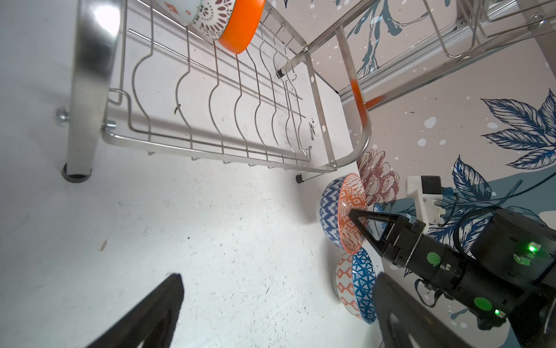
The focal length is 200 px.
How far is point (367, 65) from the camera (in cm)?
70.2
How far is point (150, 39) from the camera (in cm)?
22.4
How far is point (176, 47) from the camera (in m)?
0.247
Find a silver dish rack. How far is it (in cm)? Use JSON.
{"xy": [265, 132], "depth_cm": 34.4}
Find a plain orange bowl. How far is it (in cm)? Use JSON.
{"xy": [236, 38], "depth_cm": 21.3}
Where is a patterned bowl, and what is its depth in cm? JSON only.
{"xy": [336, 201], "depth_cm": 29.6}
